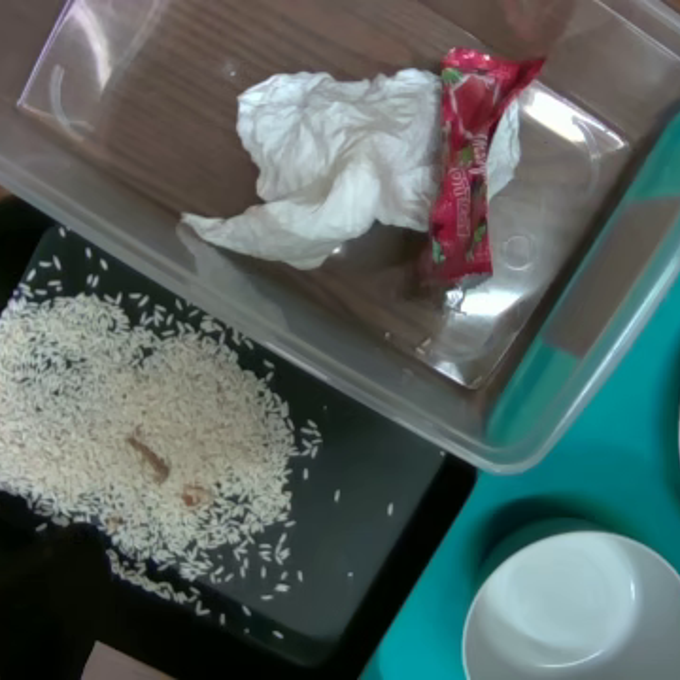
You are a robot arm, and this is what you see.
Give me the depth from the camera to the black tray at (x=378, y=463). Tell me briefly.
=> Roughly 13.5 in.
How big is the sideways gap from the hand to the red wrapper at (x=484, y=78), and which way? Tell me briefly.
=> 1.5 in right, roughly.
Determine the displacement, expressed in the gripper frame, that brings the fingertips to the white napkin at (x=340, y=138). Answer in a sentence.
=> Move 1.2 in left, 1.2 in up and 9.0 in forward.
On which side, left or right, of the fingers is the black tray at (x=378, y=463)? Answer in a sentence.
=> For the black tray at (x=378, y=463), it's left.
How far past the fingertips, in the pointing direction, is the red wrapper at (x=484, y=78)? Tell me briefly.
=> Estimated 9.8 in.
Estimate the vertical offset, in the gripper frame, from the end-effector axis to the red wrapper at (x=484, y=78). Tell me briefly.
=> 2.2 in up.
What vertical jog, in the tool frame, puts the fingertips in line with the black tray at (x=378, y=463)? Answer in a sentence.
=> The up/down offset of the black tray at (x=378, y=463) from the tool axis, in the tool frame, is 5.5 in down.
